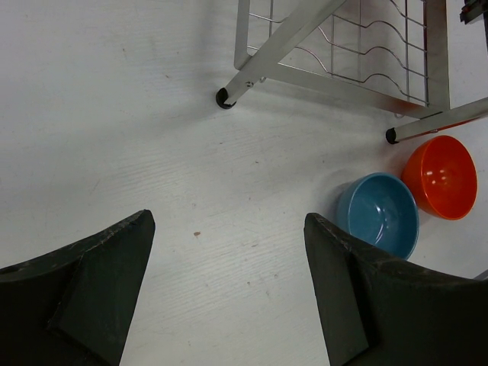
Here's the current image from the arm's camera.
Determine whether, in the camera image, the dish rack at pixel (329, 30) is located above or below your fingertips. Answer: Above
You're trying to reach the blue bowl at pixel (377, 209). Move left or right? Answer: right
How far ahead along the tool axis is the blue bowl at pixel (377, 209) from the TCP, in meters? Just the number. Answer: 0.148
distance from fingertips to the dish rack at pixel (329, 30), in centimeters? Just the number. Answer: 36.8
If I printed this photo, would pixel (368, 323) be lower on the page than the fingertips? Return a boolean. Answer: True
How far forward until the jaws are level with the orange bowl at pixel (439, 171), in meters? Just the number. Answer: 0.206
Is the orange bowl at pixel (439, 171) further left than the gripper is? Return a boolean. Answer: False
